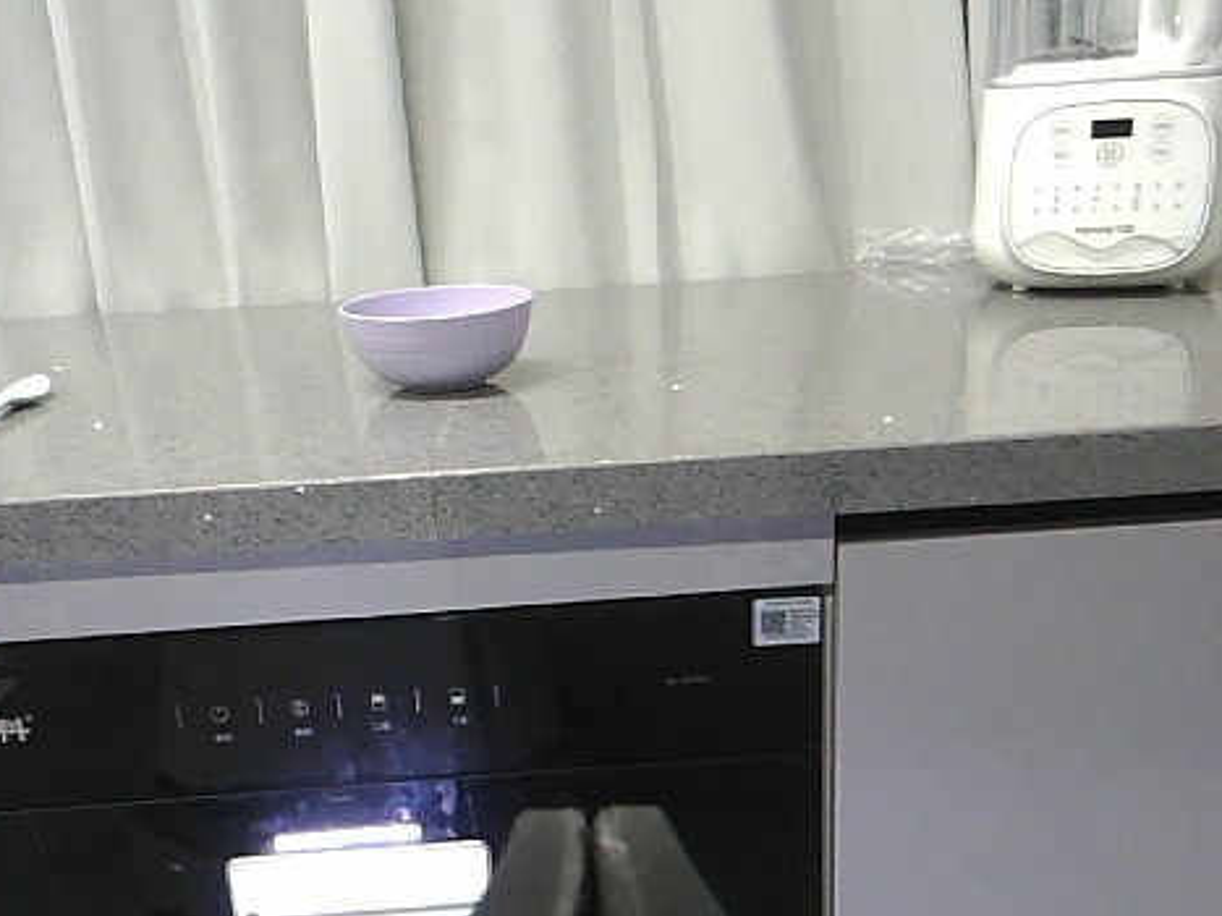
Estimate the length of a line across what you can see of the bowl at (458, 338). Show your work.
True span ≈ 11.3 cm
Edges: (349, 338), (522, 338)
Span in the image = 522 - 349 = 173 px
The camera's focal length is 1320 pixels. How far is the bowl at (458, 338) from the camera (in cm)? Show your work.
Depth = focal length · true span / span in the image = 1320 · 11.3 / 173 = 86.2 cm
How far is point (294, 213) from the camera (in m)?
1.291
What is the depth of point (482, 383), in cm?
89.6
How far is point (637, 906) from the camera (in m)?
0.099
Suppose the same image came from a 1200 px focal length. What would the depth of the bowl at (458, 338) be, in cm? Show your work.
Depth = focal length · true span / span in the image = 1200 · 11.3 / 173 = 78.4 cm
